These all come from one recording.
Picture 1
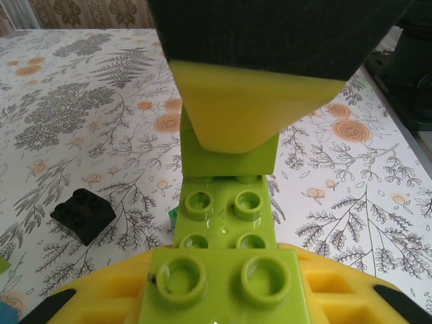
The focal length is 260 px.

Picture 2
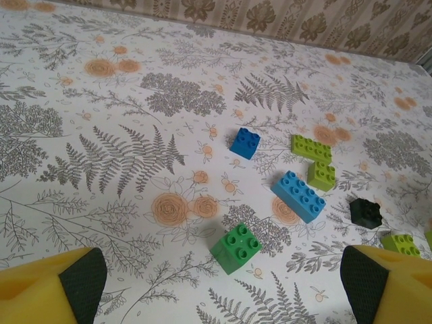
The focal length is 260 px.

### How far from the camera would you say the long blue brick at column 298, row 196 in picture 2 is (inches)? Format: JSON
{"value_in": 13}

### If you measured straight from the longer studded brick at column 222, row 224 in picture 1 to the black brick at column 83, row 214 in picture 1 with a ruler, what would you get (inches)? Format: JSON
{"value_in": 6}

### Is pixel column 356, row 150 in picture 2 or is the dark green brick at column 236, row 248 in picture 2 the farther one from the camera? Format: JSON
{"value": "pixel column 356, row 150 in picture 2"}

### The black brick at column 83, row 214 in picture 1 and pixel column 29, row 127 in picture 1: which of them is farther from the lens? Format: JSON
{"value": "pixel column 29, row 127 in picture 1"}

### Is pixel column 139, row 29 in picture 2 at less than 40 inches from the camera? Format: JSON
{"value": true}

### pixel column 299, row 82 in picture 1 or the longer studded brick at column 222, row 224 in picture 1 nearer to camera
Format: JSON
{"value": "pixel column 299, row 82 in picture 1"}

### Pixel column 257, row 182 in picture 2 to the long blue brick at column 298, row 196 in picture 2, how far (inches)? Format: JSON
{"value_in": 2}

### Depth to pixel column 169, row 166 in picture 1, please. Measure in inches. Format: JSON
{"value_in": 10}

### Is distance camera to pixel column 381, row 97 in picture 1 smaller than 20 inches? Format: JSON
{"value": true}

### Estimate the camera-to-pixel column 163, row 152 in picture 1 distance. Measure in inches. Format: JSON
{"value_in": 11}

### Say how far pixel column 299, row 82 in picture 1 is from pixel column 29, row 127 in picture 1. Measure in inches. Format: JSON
{"value_in": 14}

